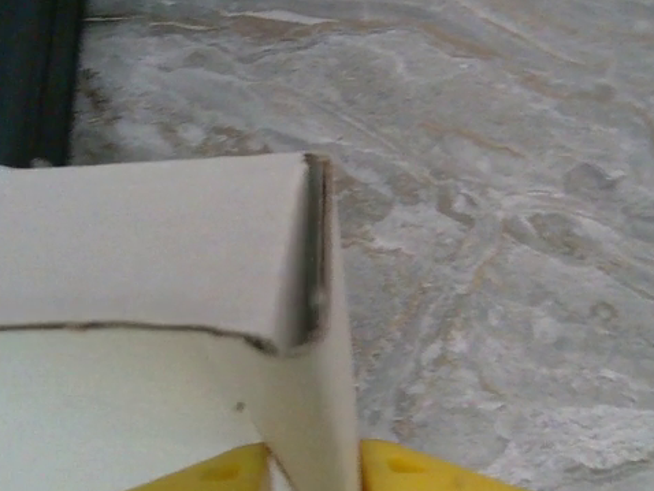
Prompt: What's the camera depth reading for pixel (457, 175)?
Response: approximately 32.7 centimeters

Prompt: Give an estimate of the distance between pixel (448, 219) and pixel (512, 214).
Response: approximately 3.9 centimeters

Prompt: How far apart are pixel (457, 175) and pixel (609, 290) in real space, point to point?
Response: approximately 11.2 centimeters

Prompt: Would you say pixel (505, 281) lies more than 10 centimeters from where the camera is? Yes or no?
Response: yes

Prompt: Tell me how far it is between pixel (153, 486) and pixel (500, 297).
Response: approximately 27.4 centimeters

